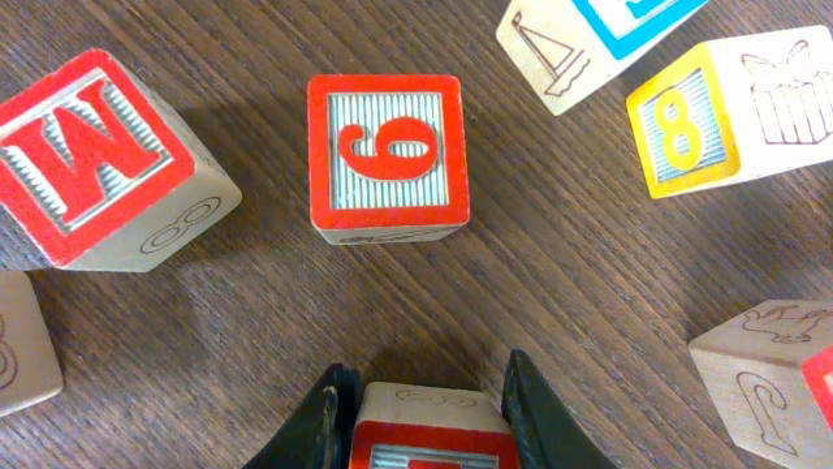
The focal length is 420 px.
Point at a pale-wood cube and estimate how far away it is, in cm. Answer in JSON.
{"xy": [733, 110], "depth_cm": 9.0}
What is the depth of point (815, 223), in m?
0.123
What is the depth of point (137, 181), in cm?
7.6
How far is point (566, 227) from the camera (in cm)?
11.5
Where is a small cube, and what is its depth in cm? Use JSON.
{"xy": [30, 370], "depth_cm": 8.9}
